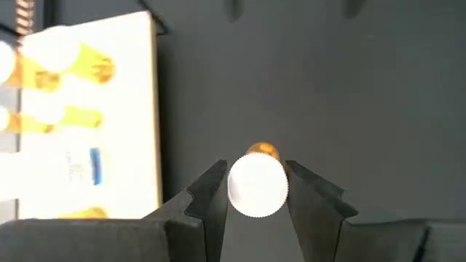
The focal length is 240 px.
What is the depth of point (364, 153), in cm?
28.0
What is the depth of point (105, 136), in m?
0.30
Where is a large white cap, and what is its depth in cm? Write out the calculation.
Location: (51, 46)
Opposite edges: (44, 29), (58, 71)
Apparent size = √((58 − 44)² + (71 − 29)²) = 44 px
Physical size ≈ 4.8 cm
Depth = focal length × physical size / apparent size = 240 × 4.8 / 44 = 26.2 cm
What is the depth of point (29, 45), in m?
0.33
